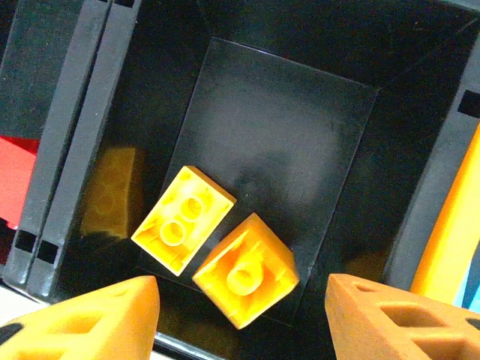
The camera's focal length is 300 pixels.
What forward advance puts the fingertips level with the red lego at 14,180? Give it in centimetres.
6.5 cm.
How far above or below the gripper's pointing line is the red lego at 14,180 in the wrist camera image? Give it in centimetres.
Up by 0.7 cm.
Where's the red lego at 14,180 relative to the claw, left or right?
Left.
